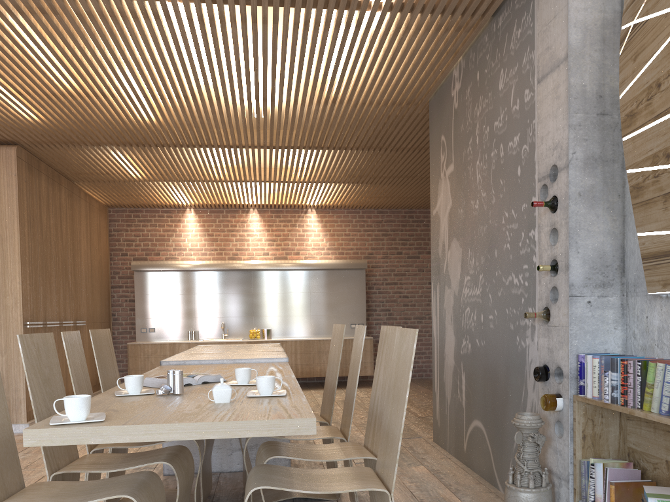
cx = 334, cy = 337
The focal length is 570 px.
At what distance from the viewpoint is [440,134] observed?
16.9 ft

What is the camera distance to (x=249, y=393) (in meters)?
2.71

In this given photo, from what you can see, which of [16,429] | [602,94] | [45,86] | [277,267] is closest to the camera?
[602,94]

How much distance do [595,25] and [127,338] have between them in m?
9.15

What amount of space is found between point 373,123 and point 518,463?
414 cm

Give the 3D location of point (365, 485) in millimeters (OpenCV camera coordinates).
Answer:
(125, 610, 2364)

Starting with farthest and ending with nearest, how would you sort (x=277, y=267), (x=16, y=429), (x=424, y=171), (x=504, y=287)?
(x=277, y=267) > (x=424, y=171) > (x=16, y=429) > (x=504, y=287)

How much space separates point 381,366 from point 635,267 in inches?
55.8

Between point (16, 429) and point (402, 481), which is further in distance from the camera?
point (16, 429)

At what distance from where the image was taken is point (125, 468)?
2.68m

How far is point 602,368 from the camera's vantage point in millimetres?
2852

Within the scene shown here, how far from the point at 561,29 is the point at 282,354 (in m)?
3.14

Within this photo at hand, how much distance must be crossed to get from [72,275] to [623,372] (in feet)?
24.8

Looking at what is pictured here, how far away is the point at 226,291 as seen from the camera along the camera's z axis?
10.2 metres

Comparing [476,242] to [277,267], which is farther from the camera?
[277,267]

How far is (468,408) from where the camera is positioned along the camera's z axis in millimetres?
4589

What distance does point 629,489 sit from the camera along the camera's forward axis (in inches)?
110

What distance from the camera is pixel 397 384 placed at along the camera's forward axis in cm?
250

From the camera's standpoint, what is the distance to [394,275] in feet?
35.9

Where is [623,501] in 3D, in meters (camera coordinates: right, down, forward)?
(1.40, 0.80, 2.79)

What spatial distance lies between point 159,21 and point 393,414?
3.18 meters

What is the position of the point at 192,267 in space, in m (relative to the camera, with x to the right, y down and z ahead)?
(-2.45, -1.20, 9.88)

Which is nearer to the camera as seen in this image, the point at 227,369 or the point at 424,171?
the point at 227,369
